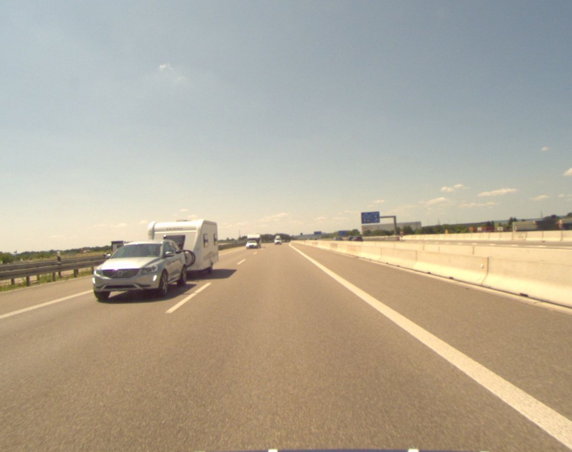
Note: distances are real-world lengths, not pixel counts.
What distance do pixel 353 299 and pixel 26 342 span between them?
7329 mm

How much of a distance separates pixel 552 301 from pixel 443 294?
113 inches

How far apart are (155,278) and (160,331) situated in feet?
12.4

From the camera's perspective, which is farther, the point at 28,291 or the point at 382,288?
the point at 28,291

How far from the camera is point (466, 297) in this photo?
1047cm

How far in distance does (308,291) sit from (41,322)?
6.93m

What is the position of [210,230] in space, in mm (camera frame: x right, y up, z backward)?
(-3596, -237, -19351)

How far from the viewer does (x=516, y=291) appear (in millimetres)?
9723

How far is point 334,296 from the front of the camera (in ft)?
37.1

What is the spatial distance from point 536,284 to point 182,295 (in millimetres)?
9260

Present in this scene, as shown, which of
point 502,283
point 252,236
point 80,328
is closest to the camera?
point 80,328

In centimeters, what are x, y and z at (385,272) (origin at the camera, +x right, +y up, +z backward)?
(413, -198, -1760)

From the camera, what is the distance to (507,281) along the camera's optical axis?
10357 millimetres

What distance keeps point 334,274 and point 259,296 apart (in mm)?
6360

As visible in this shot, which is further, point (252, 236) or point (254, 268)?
point (252, 236)

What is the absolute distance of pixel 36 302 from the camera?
1213 cm

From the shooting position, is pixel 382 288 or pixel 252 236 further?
pixel 252 236

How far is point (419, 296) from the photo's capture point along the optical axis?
10797 millimetres

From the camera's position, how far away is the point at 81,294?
13.6 m

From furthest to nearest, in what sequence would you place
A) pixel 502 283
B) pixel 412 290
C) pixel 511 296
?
pixel 412 290 > pixel 502 283 > pixel 511 296

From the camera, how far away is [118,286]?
10762 millimetres

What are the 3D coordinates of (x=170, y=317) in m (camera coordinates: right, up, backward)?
(-2.56, -2.03, -9.01)

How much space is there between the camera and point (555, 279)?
337 inches
